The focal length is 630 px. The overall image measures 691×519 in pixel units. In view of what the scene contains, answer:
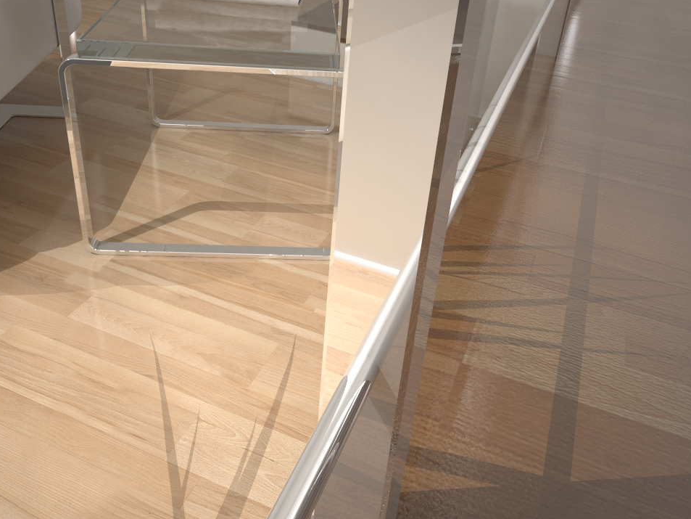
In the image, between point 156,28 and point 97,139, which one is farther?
point 97,139

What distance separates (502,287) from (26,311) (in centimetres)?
85

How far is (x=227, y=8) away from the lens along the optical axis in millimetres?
1105

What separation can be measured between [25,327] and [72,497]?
32 cm

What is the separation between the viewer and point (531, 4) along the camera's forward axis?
1540 mm

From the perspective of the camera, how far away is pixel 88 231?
1131mm

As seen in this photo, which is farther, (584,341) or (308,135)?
(308,135)

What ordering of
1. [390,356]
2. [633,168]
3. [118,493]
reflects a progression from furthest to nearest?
[118,493], [633,168], [390,356]

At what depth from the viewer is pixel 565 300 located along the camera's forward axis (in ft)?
1.42

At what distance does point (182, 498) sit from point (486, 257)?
53cm

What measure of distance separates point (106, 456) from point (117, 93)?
3.82 ft

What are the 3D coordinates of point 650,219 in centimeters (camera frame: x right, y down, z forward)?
(25, -3, 52)

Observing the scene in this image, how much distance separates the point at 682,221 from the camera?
526 mm

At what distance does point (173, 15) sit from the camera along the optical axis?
105 centimetres

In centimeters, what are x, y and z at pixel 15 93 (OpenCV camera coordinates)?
(-89, -44, 167)

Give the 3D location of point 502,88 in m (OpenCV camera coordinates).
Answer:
(0.11, -0.11, 0.41)

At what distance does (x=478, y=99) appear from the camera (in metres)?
1.49

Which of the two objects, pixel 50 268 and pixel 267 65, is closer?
pixel 267 65

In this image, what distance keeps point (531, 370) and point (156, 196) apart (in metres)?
1.08

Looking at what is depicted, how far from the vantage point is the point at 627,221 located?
52cm

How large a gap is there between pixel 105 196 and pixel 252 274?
399 mm

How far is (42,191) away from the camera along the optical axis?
51.3 inches

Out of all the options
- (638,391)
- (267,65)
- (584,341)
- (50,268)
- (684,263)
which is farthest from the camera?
(50,268)
